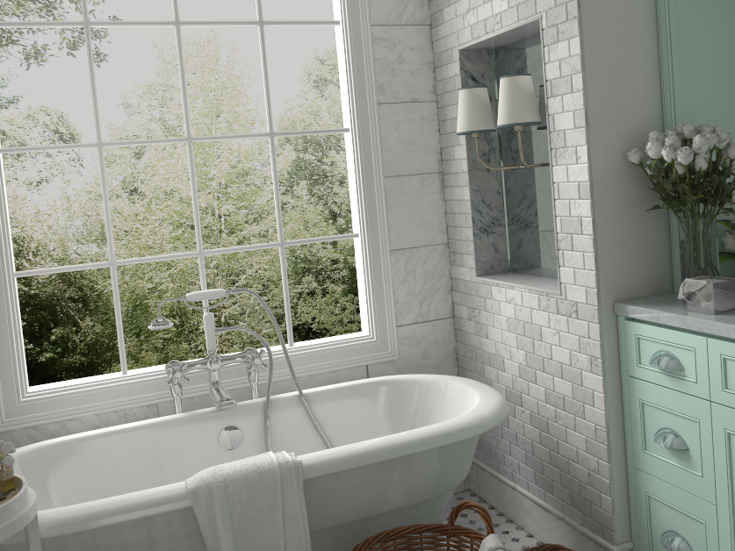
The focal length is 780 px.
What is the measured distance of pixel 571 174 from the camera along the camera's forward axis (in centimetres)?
293

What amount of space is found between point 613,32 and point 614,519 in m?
1.84

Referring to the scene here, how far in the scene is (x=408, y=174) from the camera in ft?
12.7

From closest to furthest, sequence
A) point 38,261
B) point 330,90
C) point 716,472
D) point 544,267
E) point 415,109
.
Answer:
point 716,472 < point 544,267 < point 415,109 < point 38,261 < point 330,90

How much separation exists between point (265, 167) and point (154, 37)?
1809mm

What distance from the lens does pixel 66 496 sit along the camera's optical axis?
123 inches

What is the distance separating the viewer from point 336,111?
355 inches

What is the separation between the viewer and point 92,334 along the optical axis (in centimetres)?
829

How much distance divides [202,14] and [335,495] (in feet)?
22.6

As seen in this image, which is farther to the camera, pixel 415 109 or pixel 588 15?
pixel 415 109

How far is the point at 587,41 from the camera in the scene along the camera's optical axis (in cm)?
278

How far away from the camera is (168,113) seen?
27.4 feet

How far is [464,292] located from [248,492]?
172cm

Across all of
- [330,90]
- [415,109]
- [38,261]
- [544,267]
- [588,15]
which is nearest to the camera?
[588,15]

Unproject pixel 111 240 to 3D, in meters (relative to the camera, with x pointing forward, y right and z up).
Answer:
(3.44, -1.12, 0.15)

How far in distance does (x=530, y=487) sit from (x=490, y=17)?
210 cm

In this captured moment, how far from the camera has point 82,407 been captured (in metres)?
3.44

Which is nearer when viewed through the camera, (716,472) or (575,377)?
(716,472)

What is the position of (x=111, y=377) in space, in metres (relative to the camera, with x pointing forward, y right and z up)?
(3.49, -1.12, -0.45)

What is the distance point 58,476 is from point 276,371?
1.03 meters

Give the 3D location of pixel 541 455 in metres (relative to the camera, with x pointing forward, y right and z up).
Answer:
(3.42, 0.76, -0.78)

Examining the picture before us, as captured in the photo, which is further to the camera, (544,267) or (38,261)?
(38,261)

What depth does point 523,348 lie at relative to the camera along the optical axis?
3435mm
